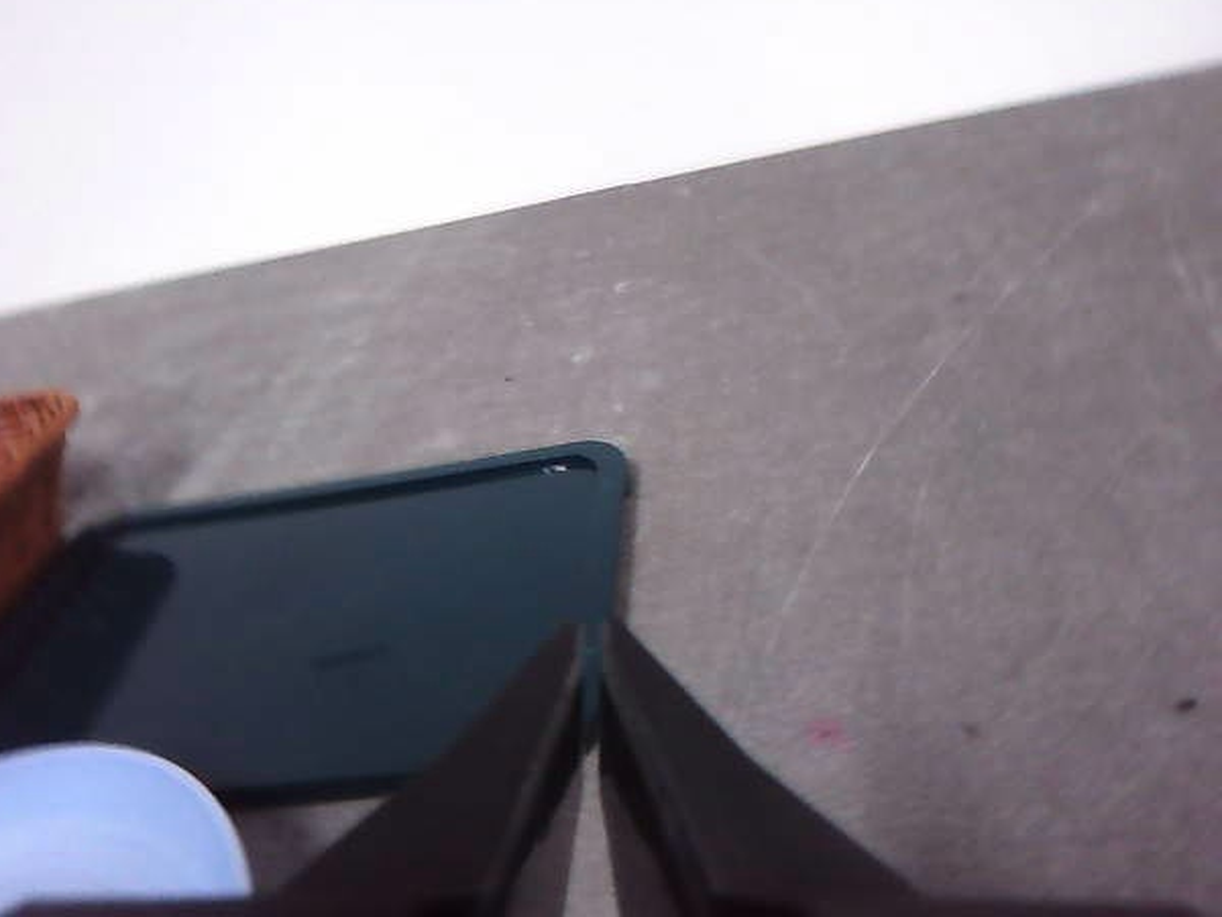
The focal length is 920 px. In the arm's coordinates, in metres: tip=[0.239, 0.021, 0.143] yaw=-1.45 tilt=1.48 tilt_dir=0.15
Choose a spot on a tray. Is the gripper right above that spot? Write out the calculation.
Tray: pixel (349, 622)
Where the gripper would land: below the image
Offset right in the image: about -0.126 m
Offset up in the image: about 0.174 m
Image right, in the arm's axes = (cos(yaw), sin(yaw)) = (cos(-1.45), sin(-1.45)) = (0.121, -0.993)
Image up, in the arm's axes = (-sin(yaw), cos(yaw)) = (0.993, 0.121)
Move = offset right * image right + offset up * image up = -0.126 * (0.121, -0.993) + 0.174 * (0.993, 0.121) = (0.158, 0.146) m
New position = tip + move = (0.239, 0.021) + (0.158, 0.146) = (0.397, 0.167) m
Length of the move = sqrt(0.158^2 + 0.146^2) = 0.215 m
Lined up (within 0.02 m)? 0.215 >= 0.02, so no
